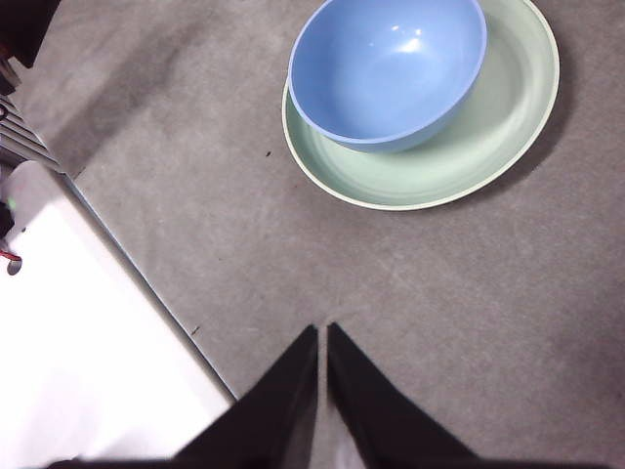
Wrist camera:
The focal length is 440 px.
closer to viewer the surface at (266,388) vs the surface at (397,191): the surface at (266,388)
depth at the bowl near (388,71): 35.2 cm
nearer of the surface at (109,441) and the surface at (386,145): the surface at (386,145)
